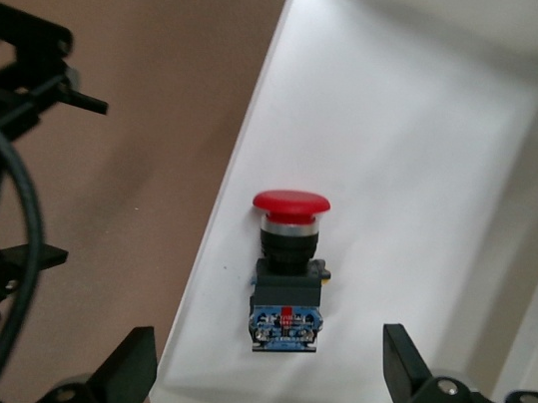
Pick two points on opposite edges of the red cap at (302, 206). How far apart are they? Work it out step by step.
Physical span ≈ 3.6 cm
Edges: (257, 206), (329, 206)
Apparent span = 329 − 257 = 72 px
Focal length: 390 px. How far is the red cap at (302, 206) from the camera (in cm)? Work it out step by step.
Distance from the camera = focal length × physical span ÷ apparent span = 390 × 3.6 ÷ 72 = 19.5 cm
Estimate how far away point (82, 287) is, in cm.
36.3
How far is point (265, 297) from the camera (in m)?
0.18
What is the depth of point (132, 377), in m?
0.13
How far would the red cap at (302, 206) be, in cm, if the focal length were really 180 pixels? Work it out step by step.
Distance from the camera = focal length × physical span ÷ apparent span = 180 × 3.6 ÷ 72 = 9.0 cm
